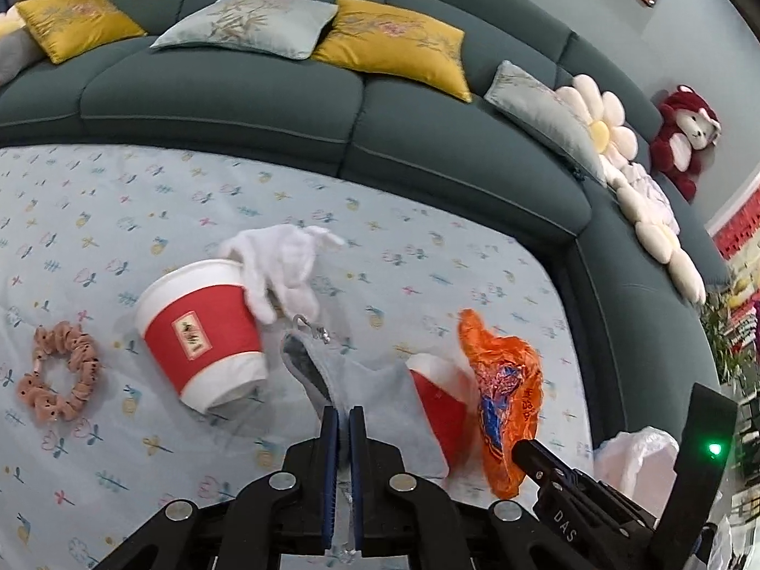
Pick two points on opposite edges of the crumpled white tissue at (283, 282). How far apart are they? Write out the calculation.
Real span: about 7.2 cm
Edges: (279, 224), (286, 317)
Span in the image = sqrt((286 - 279)^2 + (317 - 224)^2) = 93 px
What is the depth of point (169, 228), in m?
0.26
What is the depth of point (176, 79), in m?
0.53
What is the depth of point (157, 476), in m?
0.17
